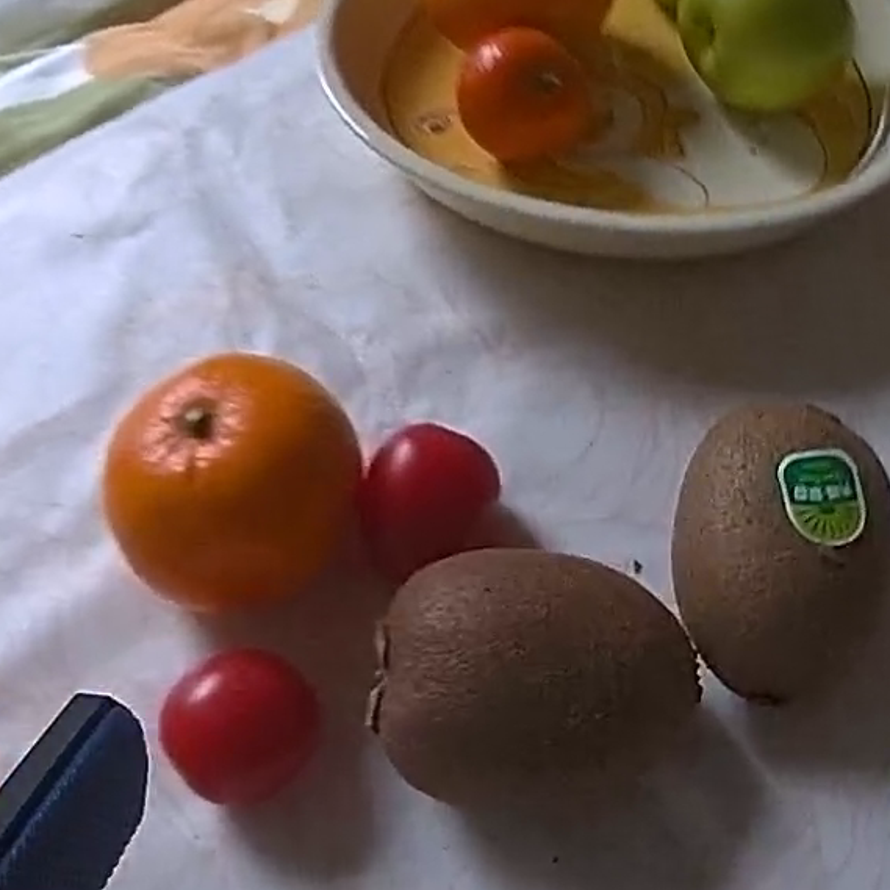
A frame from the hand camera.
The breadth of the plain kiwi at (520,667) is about 0.060 metres.
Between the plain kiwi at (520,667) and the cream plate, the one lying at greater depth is the cream plate.
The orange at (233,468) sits 0.184 metres from the camera.
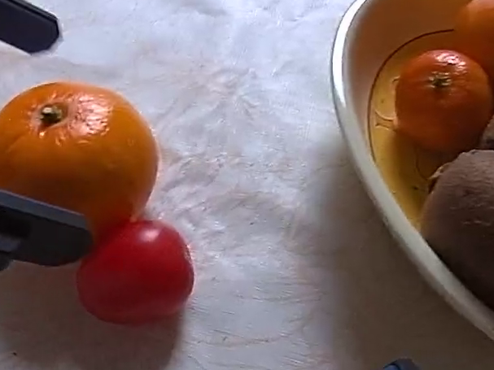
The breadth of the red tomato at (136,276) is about 0.034 metres.
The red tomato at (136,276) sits 0.140 metres from the camera.
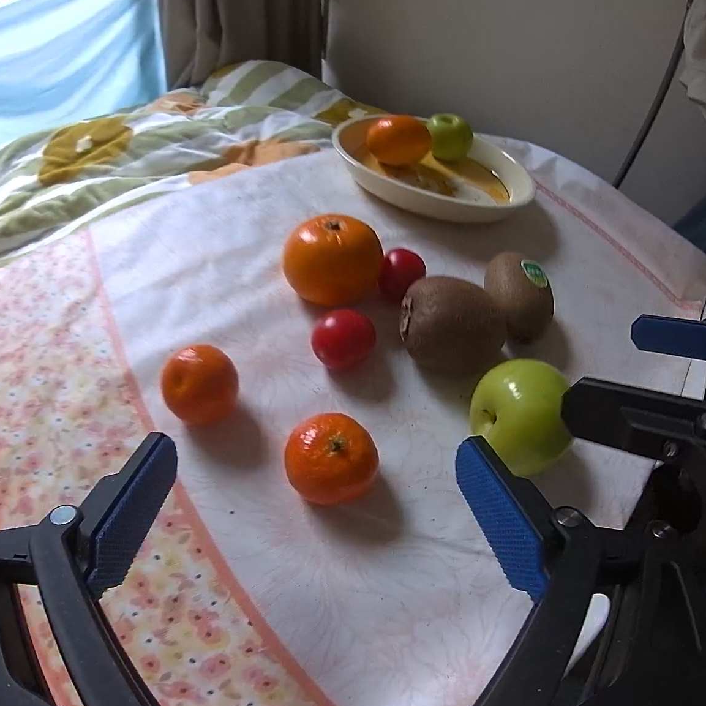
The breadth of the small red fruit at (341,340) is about 0.033 metres.
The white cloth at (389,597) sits 0.126 metres from the camera.
